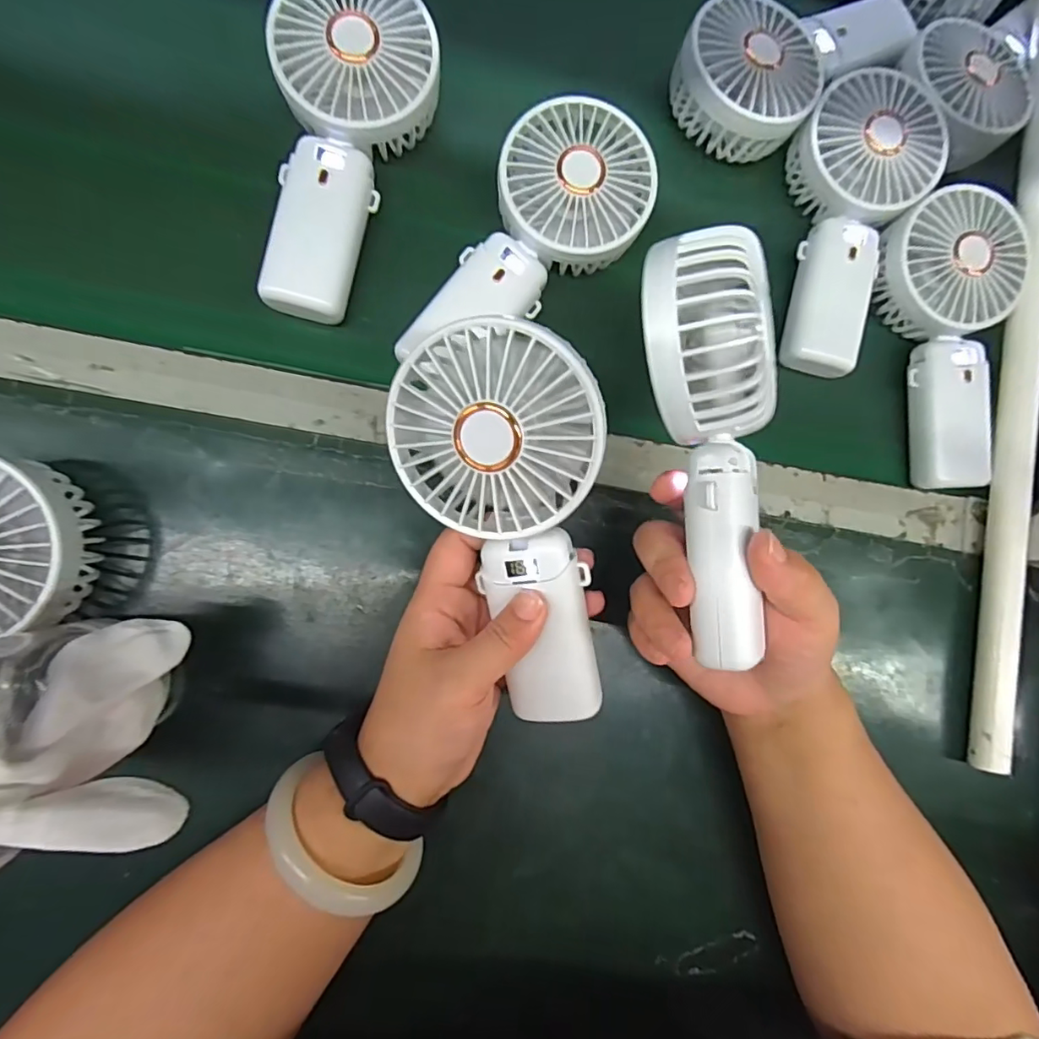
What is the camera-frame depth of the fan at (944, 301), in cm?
35.0
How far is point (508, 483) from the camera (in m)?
0.217
